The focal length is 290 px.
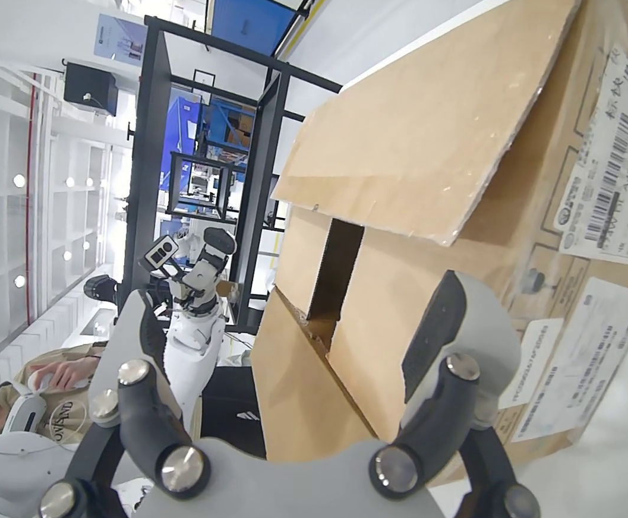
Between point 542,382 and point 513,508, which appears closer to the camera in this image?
point 513,508

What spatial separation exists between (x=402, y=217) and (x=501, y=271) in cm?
4.9

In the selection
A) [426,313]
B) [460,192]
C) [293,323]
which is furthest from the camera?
[293,323]

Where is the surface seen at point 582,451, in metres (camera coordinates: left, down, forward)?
(-0.200, 0.143, 0.200)

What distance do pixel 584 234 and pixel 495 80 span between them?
0.08 meters

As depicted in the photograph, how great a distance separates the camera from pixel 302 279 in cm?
33.3

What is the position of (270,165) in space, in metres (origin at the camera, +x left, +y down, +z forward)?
(0.128, -0.257, 0.809)

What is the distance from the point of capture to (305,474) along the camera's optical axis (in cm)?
5.7

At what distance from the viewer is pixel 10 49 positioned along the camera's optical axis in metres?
2.51

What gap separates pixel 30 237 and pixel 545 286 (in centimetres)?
598.8

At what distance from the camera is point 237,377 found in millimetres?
927

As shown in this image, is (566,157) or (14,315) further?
(14,315)

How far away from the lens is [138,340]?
0.09m

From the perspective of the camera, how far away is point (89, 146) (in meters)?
4.57

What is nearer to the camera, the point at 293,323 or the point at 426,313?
the point at 426,313

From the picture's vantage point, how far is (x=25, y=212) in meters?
4.11

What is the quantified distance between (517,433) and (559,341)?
5.9 centimetres

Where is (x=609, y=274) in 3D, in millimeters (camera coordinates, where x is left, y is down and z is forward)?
(-153, 9, 143)

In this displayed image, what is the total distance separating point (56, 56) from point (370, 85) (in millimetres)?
4155

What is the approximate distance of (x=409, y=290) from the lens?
167 millimetres

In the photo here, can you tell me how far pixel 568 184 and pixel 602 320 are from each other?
0.302ft

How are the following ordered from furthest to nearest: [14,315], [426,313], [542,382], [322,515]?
[14,315] → [542,382] → [426,313] → [322,515]

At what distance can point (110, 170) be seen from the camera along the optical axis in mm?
4759
